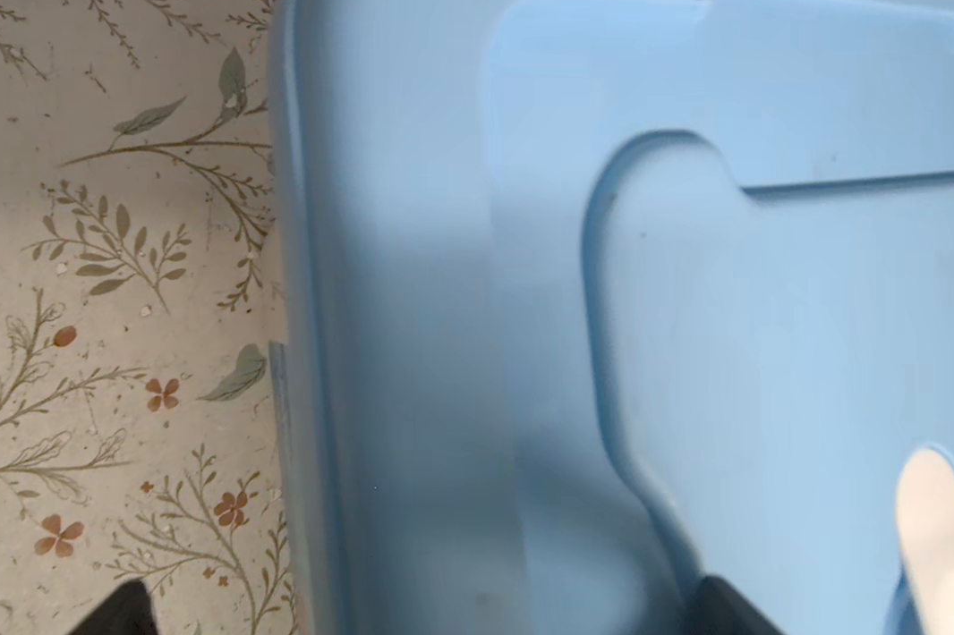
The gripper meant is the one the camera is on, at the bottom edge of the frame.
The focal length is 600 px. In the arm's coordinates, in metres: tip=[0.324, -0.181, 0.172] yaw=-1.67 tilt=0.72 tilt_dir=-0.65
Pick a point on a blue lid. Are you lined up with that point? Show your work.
Blue lid: at (713, 213)
Spot straight below the gripper: (414, 620)
Error right in the image: about 0.049 m
Error up in the image: about 0.061 m
Image right, in the arm's axes = (cos(yaw), sin(yaw)) = (cos(-1.67), sin(-1.67)) = (-0.099, -0.995)
Image up, in the arm's axes = (-sin(yaw), cos(yaw)) = (0.995, -0.099)
Move = error right * image right + error up * image up = 0.049 * (-0.099, -0.995) + 0.061 * (0.995, -0.099) = (0.056, -0.055) m
Goal = tip + move = (0.324, -0.181) + (0.056, -0.055) = (0.380, -0.236) m
Length of the move = sqrt(0.056^2 + (-0.055)^2) = 0.078 m
Lined up (within 0.02 m)? 0.078 >= 0.02, so no
